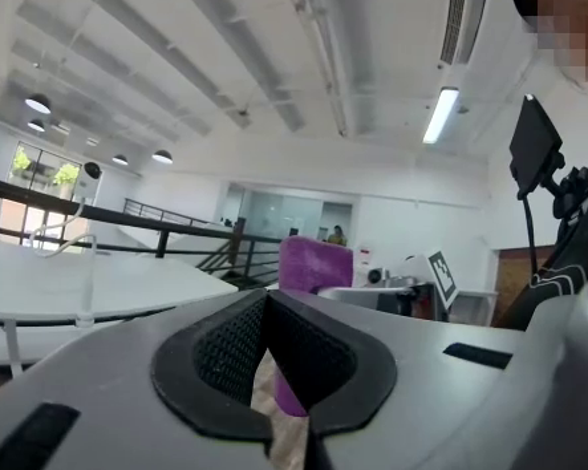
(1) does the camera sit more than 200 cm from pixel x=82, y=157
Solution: Yes.
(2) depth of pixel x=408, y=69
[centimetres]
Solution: 201 cm.
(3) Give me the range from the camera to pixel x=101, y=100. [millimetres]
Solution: 3064 mm.
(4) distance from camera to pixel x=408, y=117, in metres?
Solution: 3.04 m.
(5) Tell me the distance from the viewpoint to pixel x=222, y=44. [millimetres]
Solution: 1958 mm.
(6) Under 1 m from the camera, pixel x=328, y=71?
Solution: No.
